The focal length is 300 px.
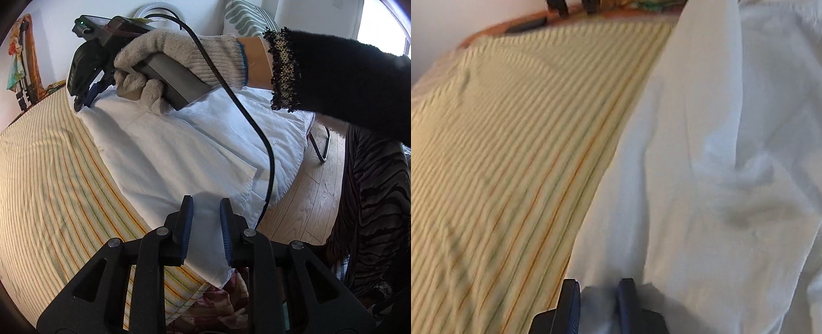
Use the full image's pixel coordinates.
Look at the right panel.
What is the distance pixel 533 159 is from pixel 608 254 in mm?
91

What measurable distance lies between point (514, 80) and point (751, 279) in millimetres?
247

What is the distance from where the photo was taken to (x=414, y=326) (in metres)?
0.13

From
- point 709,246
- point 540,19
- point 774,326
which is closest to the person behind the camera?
point 774,326

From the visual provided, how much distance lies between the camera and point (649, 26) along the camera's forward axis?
0.833 feet

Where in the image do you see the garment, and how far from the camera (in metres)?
[775, 179], 0.123 metres

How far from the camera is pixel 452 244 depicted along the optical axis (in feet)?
0.52

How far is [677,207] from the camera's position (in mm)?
125

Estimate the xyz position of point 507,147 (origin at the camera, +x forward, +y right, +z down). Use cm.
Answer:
(19.8, -7.6, -1.5)

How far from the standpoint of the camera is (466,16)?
427 millimetres

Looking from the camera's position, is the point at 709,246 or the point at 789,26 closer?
the point at 709,246

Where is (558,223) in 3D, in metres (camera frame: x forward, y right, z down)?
(0.149, -0.030, 0.029)

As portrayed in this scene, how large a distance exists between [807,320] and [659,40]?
0.22 meters

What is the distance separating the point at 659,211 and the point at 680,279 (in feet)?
0.10

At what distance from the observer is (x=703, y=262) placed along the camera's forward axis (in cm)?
10.9

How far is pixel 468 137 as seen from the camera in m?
0.22

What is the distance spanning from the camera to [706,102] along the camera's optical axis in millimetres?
143

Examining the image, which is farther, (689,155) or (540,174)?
(540,174)
